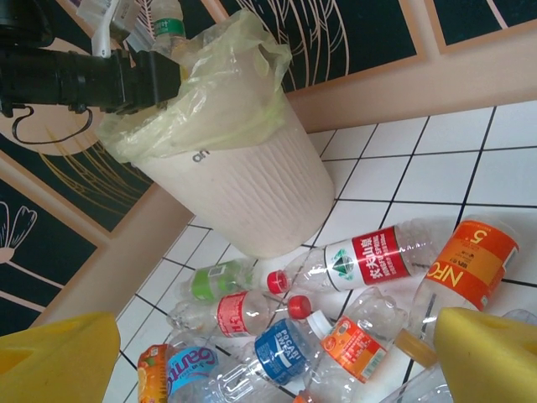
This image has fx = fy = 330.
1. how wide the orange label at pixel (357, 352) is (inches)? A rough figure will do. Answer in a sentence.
The orange label at pixel (357, 352) has a width of 2 in.
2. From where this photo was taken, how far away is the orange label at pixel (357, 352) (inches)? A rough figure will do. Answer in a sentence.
The camera is separated from the orange label at pixel (357, 352) by 13 in.
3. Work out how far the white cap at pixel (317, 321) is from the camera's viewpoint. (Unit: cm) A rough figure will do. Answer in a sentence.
Measured from the camera, the white cap at pixel (317, 321) is 38 cm away.
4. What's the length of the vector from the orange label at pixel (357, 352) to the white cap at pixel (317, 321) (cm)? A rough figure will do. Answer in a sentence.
A straight line from the orange label at pixel (357, 352) to the white cap at pixel (317, 321) would be 6 cm long.
